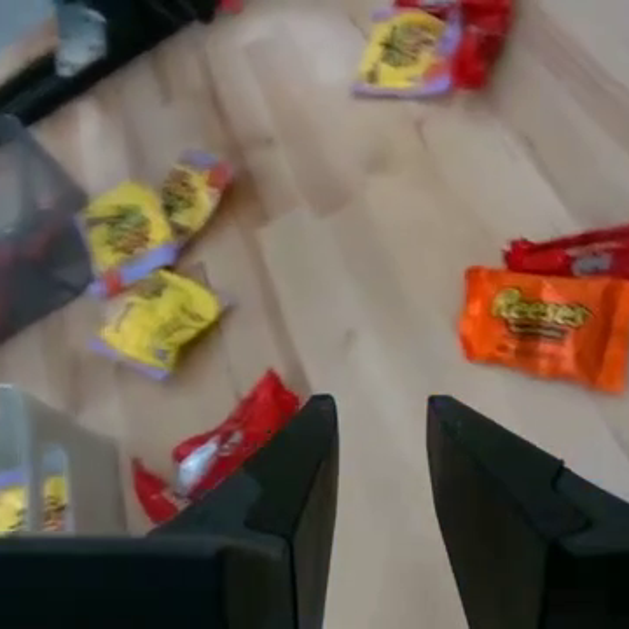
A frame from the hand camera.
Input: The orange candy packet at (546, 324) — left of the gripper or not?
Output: No.
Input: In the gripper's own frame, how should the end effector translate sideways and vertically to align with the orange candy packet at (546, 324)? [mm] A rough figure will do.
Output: 94mm to the right; 41mm down.
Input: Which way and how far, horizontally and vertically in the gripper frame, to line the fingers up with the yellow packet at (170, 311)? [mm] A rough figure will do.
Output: 119mm to the left; 69mm down.
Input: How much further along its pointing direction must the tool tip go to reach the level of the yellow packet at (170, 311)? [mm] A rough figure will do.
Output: Approximately 261mm.
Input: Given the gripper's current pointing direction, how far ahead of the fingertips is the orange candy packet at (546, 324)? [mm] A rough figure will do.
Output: Approximately 163mm.
